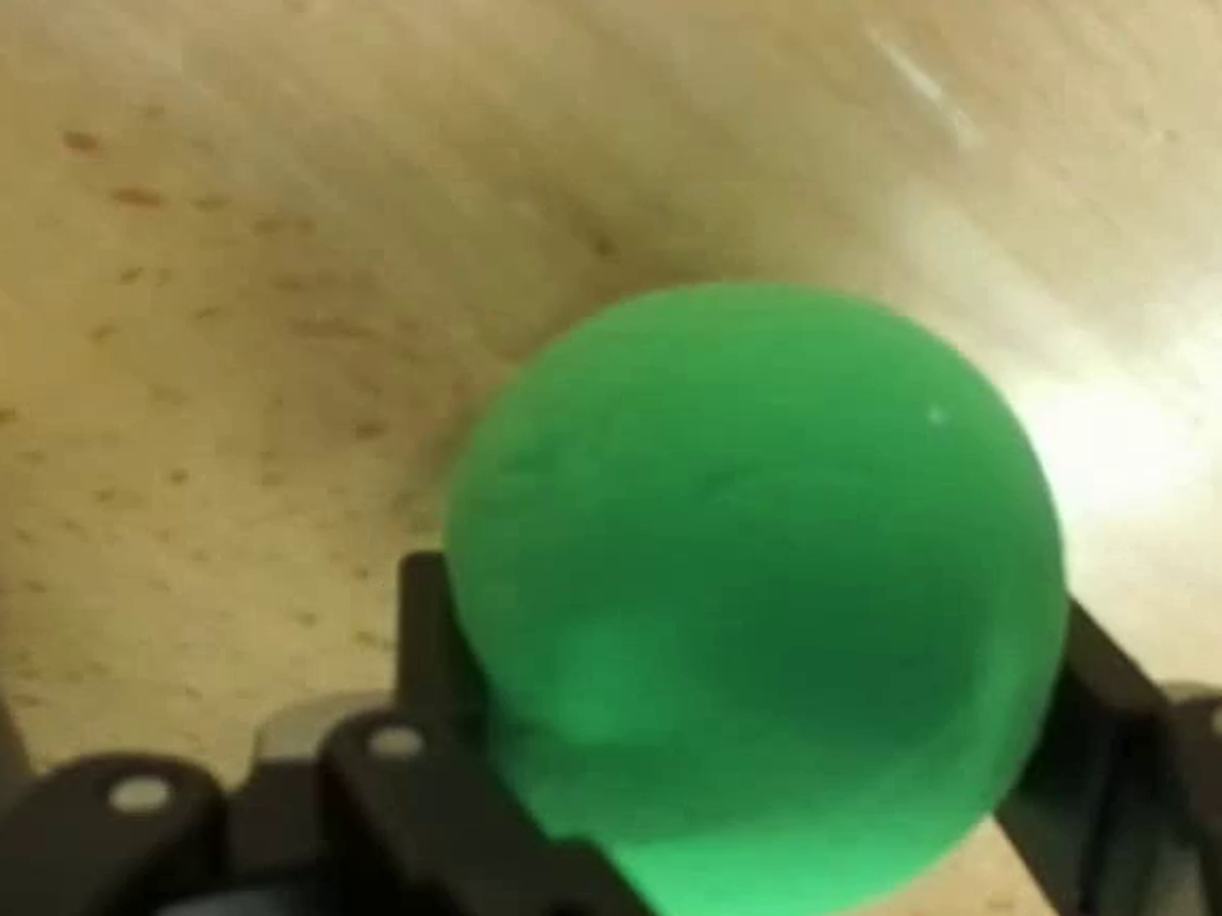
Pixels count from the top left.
How wide is the green ball seen at x=754, y=478, for grasping purposes? No need to be exact. 5 cm
depth of the green ball seen at x=754, y=478
No need to be exact. 13 cm
